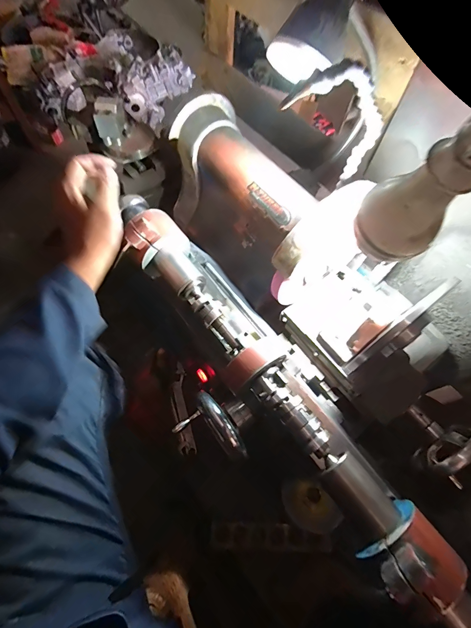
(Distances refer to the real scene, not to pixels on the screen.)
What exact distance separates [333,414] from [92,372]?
40.2 centimetres

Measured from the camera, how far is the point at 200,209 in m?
0.647

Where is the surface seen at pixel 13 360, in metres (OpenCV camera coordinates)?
(-0.241, 0.051, 0.345)

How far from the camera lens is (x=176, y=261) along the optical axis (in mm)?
483

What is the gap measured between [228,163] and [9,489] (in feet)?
1.801

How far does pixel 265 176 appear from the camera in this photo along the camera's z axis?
529mm

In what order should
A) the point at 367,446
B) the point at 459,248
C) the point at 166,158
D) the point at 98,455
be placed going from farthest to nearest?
1. the point at 367,446
2. the point at 166,158
3. the point at 459,248
4. the point at 98,455

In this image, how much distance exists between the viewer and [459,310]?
2.069 ft

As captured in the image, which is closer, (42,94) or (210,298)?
(210,298)

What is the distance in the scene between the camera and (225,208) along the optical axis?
1.882ft

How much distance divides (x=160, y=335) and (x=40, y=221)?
99.0cm

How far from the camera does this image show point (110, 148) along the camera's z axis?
2.129 feet

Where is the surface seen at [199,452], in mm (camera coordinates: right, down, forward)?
(-100, 387, 884)

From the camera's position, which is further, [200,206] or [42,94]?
[42,94]

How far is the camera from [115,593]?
0.405 meters

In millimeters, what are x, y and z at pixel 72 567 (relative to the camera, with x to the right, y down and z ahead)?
(-194, 302, 379)

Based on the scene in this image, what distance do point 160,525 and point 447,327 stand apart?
2.700ft

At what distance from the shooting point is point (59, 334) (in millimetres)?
368

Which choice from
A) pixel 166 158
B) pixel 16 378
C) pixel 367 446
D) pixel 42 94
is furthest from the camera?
pixel 42 94

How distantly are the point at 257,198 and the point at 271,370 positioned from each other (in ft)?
0.888

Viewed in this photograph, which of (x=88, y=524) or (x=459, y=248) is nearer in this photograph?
(x=88, y=524)

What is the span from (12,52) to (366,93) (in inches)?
86.85

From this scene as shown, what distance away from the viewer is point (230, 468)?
0.775 m
